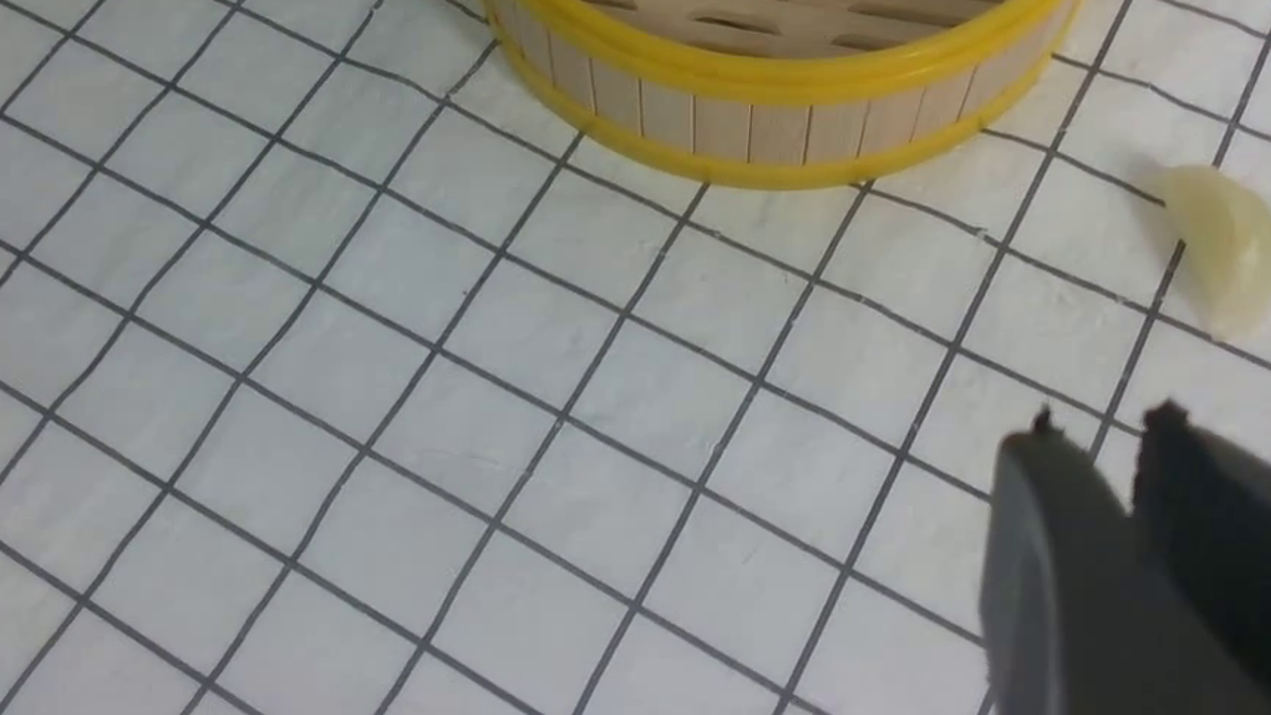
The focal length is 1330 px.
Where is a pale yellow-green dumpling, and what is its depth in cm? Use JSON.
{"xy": [1218, 211], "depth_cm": 41.9}
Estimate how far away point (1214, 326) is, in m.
0.420
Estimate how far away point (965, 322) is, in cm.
42.7
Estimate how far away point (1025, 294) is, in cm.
43.0
